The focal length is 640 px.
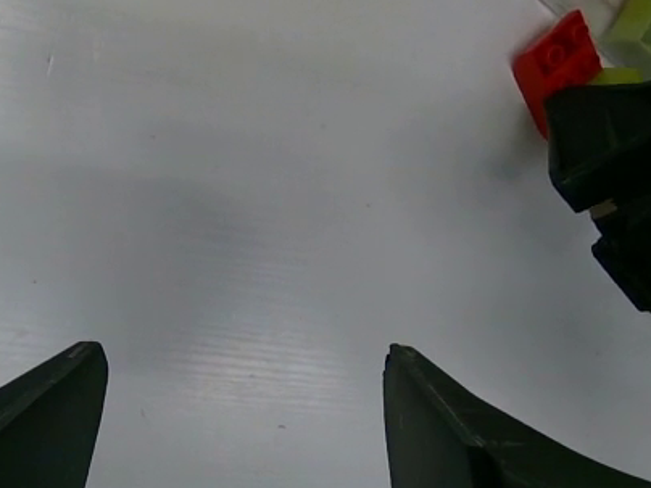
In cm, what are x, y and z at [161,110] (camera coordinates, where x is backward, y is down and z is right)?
(-25.6, -5.4, -6.7)

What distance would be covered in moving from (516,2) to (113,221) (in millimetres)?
213

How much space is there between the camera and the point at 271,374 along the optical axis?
0.31 m

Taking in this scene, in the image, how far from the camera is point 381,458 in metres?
0.36

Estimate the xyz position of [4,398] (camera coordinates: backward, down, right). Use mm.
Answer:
(-100, 26, -55)

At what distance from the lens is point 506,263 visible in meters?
0.36

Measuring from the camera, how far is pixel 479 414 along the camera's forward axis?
0.10m

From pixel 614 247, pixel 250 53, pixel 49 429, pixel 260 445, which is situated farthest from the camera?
pixel 260 445

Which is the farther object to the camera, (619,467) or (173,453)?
(619,467)

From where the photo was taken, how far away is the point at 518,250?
0.36m

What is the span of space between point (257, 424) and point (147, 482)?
6.1 cm

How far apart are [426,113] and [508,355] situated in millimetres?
154

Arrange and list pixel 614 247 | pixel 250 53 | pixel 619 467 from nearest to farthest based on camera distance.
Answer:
pixel 614 247 < pixel 250 53 < pixel 619 467

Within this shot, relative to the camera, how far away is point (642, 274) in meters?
0.26

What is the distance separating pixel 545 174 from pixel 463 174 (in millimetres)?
52

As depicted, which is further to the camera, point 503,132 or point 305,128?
point 503,132

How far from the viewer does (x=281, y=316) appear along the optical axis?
30.5cm

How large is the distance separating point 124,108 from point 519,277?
23.1 centimetres

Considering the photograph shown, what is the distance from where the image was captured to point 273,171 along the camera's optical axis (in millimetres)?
284

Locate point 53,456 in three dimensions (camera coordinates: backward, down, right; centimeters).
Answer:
(-10.8, 3.9, -4.9)

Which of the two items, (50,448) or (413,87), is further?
(413,87)

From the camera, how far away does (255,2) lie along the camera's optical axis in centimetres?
26.2

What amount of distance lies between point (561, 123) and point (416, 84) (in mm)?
65
